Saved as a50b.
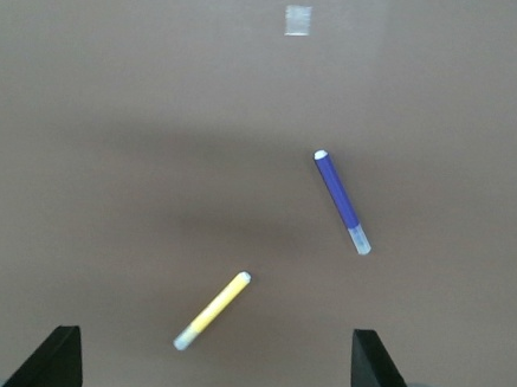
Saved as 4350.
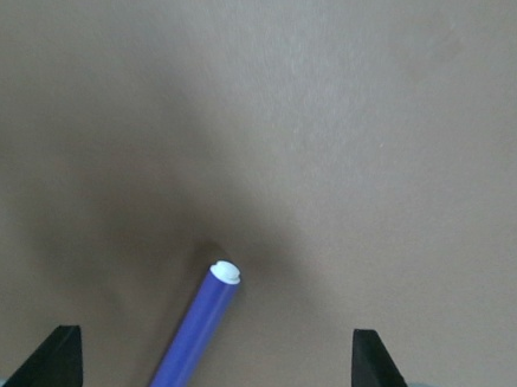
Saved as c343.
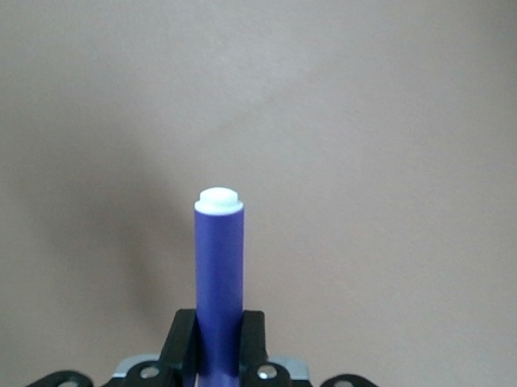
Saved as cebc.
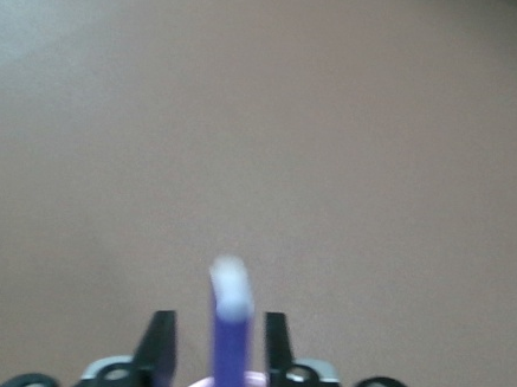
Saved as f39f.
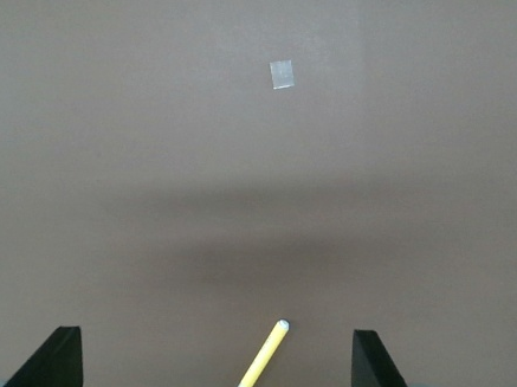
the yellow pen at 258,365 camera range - 57.5 centimeters
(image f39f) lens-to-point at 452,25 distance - 49.8 centimeters
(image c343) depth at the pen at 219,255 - 14.1 centimeters
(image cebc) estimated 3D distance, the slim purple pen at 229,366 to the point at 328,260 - 17.7 centimeters
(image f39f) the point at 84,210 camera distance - 55.4 centimeters
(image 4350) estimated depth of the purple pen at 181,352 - 22.0 centimeters
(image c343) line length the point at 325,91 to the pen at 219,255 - 24.1 centimeters
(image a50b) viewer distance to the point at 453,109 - 49.8 centimeters
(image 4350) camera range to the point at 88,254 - 21.9 centimeters
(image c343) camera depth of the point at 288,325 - 37.9 centimeters
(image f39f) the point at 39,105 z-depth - 53.3 centimeters
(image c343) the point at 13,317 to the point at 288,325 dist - 21.5 centimeters
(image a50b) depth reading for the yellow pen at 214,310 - 56.7 centimeters
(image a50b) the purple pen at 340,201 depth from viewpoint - 51.9 centimeters
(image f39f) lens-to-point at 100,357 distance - 59.0 centimeters
